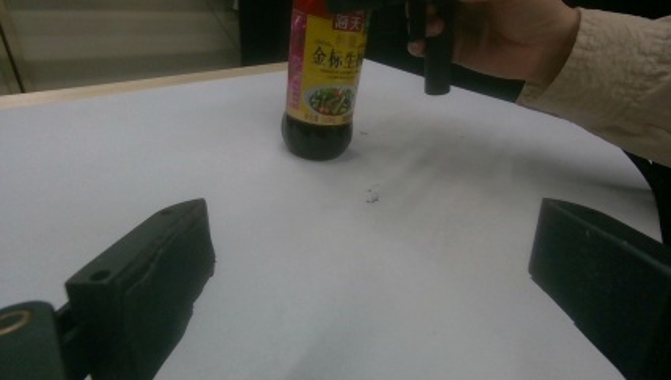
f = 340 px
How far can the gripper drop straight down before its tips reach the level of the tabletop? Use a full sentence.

To bring its tips level with the tabletop, the hand must descend 3.1 inches.

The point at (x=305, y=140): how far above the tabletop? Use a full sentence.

The point at (x=305, y=140) is 0.8 inches above the tabletop.

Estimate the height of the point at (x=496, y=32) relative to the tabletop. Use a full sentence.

Relative to the tabletop, the height of the point at (x=496, y=32) is 4.8 inches.

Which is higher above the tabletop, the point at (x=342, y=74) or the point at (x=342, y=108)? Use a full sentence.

The one that's higher is the point at (x=342, y=74).

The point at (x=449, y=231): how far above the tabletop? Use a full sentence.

Relative to the tabletop, the height of the point at (x=449, y=231) is 0.0 inches.

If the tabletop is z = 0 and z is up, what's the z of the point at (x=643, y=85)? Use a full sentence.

Measured up from the tabletop, the point at (x=643, y=85) is at 4.1 inches.

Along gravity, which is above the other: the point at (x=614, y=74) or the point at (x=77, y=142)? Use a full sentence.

The one that's higher is the point at (x=614, y=74).

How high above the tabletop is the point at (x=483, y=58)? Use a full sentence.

Measured up from the tabletop, the point at (x=483, y=58) is at 3.9 inches.

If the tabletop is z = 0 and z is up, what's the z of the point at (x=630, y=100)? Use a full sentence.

Relative to the tabletop, the height of the point at (x=630, y=100) is 3.6 inches.

